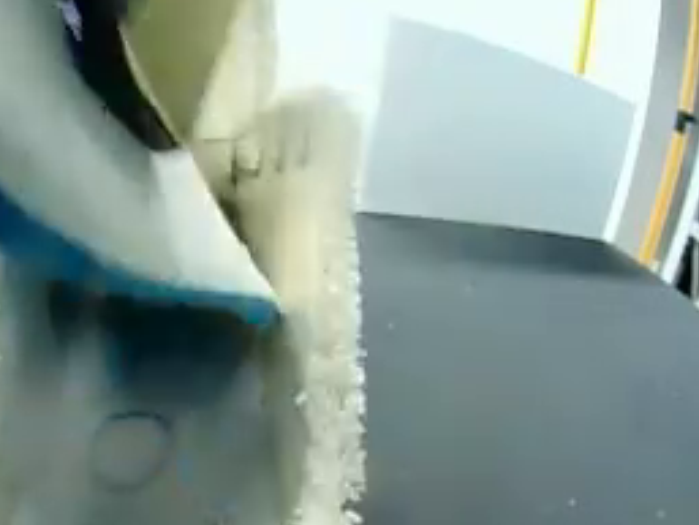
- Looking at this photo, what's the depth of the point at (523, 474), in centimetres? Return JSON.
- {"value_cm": 18.4}
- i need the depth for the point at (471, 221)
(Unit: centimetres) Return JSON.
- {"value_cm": 45.9}
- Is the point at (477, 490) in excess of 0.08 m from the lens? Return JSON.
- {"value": true}
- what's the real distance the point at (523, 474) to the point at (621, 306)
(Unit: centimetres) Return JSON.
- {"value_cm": 24.2}
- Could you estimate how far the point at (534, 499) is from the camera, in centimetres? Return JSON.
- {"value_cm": 17.4}
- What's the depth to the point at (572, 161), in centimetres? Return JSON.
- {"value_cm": 48.1}
